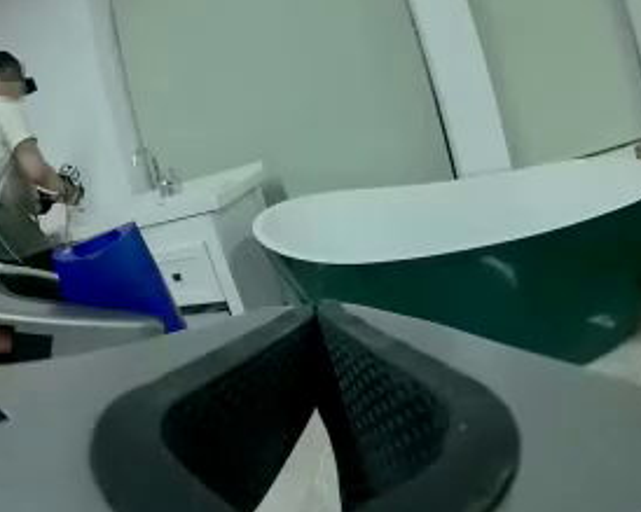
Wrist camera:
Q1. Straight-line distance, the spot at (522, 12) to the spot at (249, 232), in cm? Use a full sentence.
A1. distance from the spot at (522, 12) to the spot at (249, 232) is roughly 142.7 cm

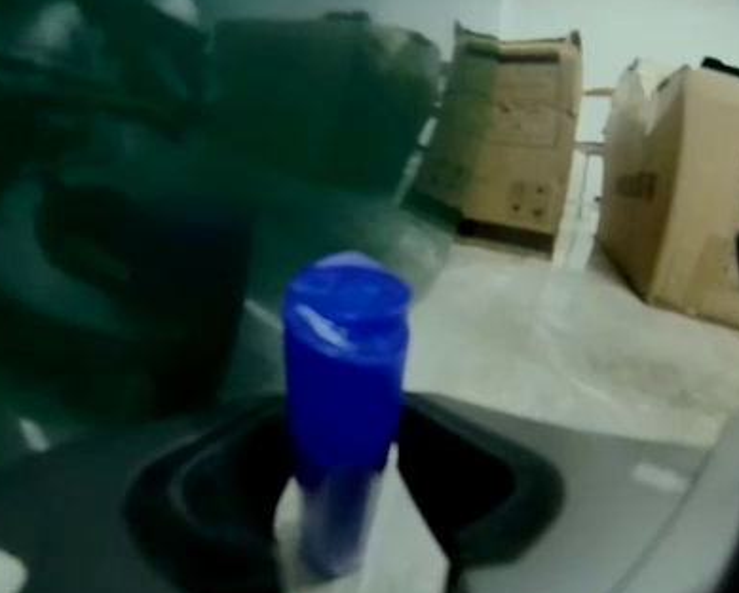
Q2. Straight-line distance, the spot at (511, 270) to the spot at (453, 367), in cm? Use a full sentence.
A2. distance from the spot at (511, 270) to the spot at (453, 367) is roughly 35.9 cm

